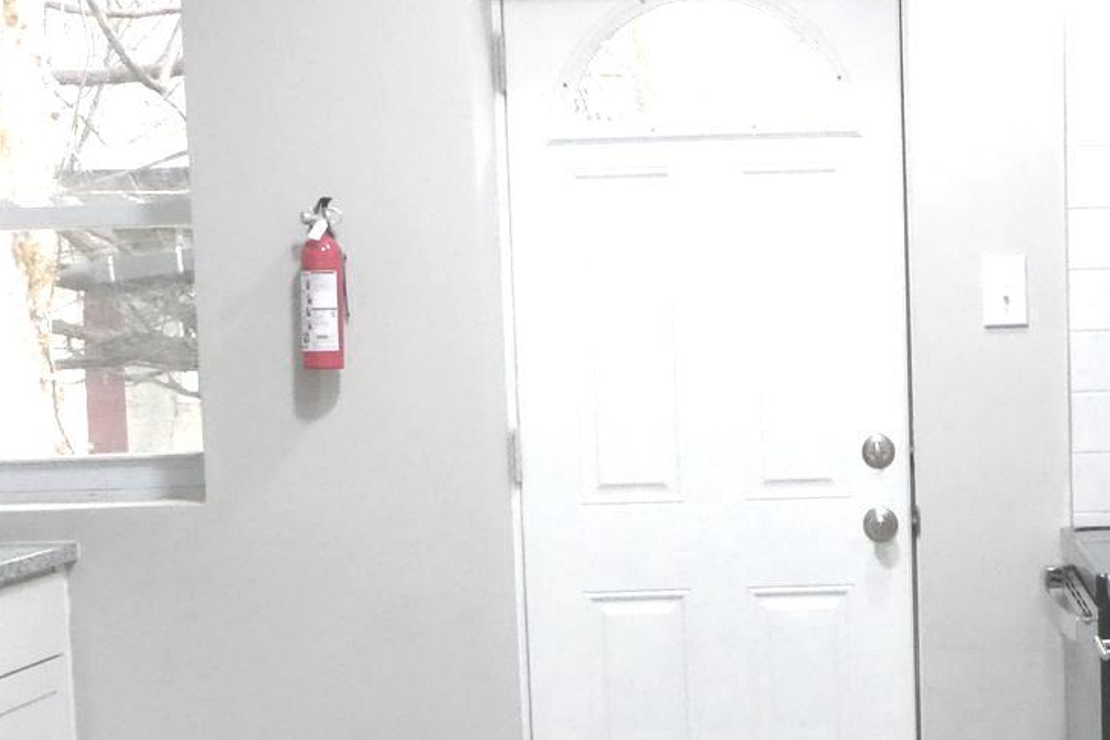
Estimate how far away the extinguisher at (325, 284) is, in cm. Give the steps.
Opposite edges: (323, 196), (323, 373)
Actual size ≈ 30.5 cm
Size in the image = 373 − 196 = 177 px
Focal length ≈ 2160 px
Depth = focal length × actual size / size in the image = 2160 × 30.5 / 177 = 372.2 cm
